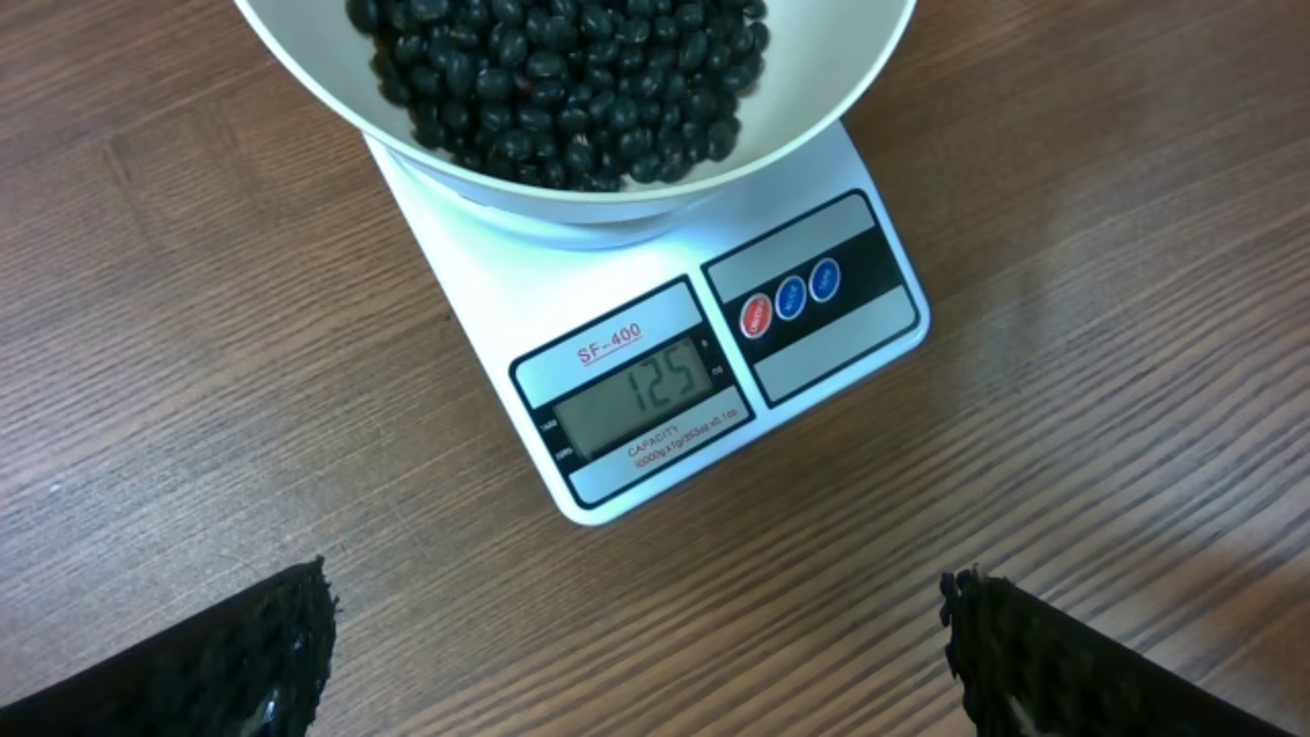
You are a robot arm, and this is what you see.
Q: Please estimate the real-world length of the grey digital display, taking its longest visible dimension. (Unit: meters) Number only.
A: 0.051
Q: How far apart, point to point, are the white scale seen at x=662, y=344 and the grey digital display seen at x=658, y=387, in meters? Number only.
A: 0.015
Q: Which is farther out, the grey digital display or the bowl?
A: grey digital display
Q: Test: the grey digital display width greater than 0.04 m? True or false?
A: False
